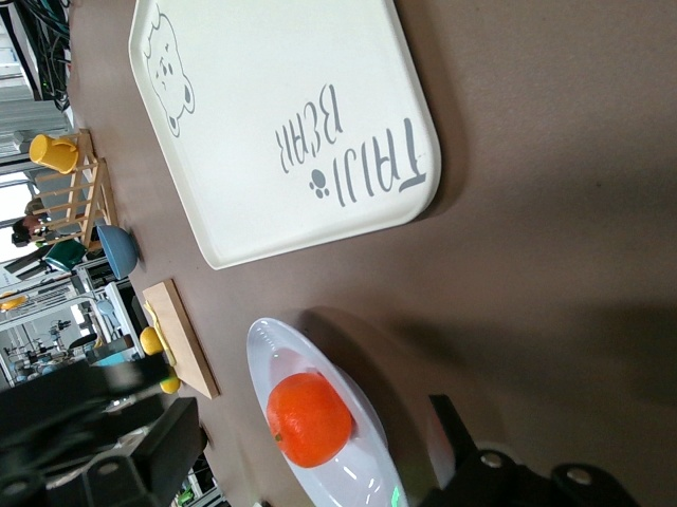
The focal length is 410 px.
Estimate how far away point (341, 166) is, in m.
0.24
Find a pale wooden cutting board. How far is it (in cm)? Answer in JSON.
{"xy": [194, 372], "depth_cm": 82.5}
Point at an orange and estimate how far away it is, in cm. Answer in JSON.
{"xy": [309, 416], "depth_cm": 31.6}
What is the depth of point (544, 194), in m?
0.16
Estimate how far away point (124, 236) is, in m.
0.94
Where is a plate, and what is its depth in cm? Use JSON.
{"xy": [361, 475], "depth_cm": 35.6}
